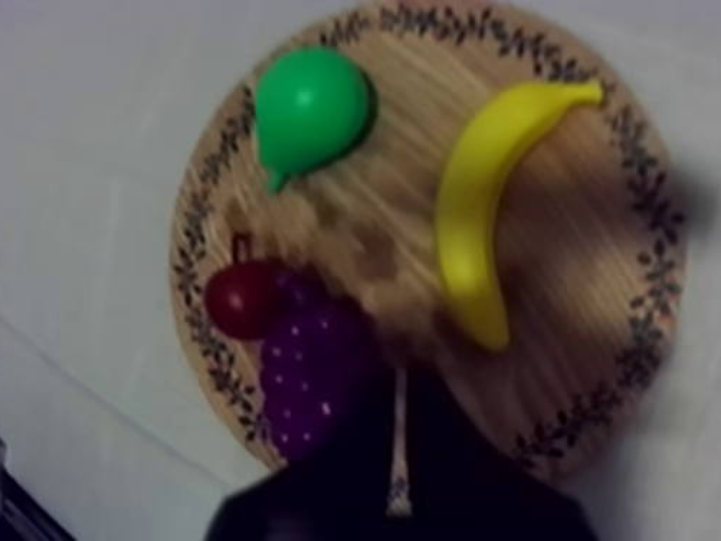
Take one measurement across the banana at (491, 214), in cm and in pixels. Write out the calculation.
Actual span ≈ 12.8 cm
Opposite edges: (452, 317), (543, 82)
Span in the image = √((543 − 452)² + (317 − 82)²) = 252 px
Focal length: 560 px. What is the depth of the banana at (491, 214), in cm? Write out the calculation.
Depth = focal length × actual span / span in the image = 560 × 12.8 / 252 = 28.4 cm
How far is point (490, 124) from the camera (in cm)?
26.6
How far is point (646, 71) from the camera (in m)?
0.283
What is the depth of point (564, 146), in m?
0.285
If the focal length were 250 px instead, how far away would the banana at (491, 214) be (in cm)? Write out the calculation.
Depth = focal length × actual span / span in the image = 250 × 12.8 / 252 = 12.7 cm
